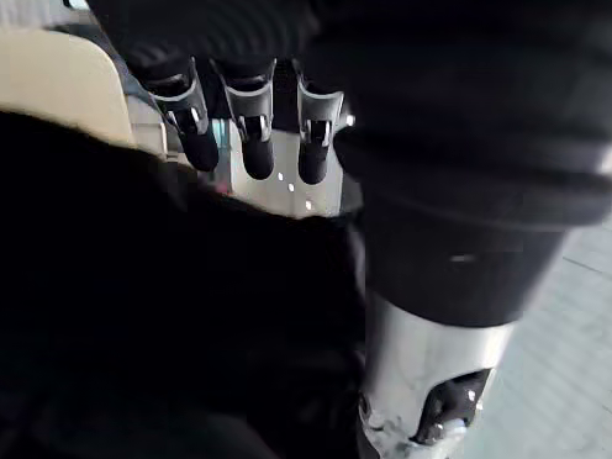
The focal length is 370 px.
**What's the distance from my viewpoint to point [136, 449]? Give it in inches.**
3.9 inches

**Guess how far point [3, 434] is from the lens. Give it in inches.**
4.1 inches

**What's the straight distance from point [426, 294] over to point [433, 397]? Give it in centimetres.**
2.4 centimetres

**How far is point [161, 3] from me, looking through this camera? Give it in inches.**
2.2 inches

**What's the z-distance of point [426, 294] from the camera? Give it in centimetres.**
6.3 centimetres

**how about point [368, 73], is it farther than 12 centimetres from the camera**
nope

